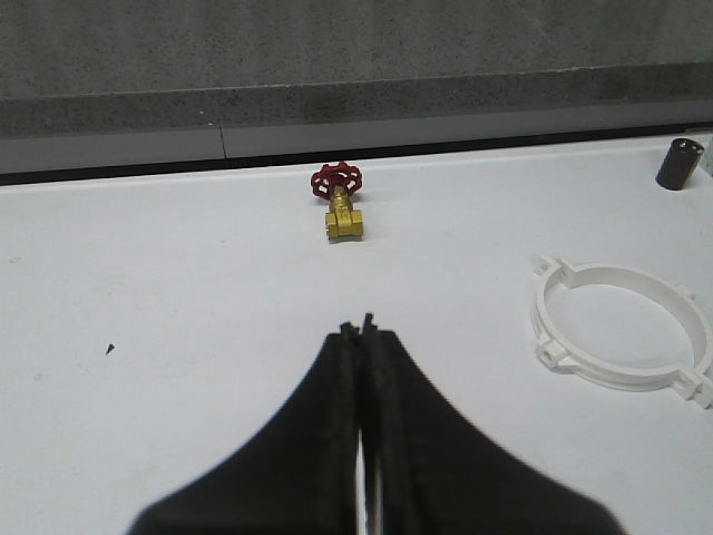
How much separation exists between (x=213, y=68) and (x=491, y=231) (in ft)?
1.078

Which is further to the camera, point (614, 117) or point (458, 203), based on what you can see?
point (614, 117)

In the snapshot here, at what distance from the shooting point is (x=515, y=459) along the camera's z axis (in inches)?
2.82

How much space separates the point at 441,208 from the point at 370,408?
0.461 m

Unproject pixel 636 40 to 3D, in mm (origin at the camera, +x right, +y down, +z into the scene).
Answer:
(316, -229, 624)

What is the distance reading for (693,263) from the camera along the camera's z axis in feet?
1.636

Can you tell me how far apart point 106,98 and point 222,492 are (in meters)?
0.543

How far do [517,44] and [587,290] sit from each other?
30.0 cm

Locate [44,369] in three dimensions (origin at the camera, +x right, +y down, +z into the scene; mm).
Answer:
(-235, 95, 414)

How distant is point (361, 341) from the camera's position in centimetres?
13.0

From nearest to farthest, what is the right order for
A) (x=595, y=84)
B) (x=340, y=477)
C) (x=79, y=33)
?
(x=340, y=477) → (x=595, y=84) → (x=79, y=33)

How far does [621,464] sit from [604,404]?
44 millimetres

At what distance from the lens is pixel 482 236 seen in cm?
52.6

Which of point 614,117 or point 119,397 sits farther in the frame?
point 614,117

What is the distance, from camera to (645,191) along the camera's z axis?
0.576m

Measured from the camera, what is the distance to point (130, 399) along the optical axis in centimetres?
39.6

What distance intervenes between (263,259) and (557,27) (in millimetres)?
445

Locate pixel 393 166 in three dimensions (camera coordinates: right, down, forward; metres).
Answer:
(0.041, -0.085, 0.611)

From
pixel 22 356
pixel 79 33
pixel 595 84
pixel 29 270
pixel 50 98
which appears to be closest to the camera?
pixel 22 356

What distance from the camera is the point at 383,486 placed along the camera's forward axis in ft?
0.249

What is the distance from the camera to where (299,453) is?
0.073 m

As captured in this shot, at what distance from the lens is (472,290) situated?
1.563 feet

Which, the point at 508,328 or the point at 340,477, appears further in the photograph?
the point at 508,328
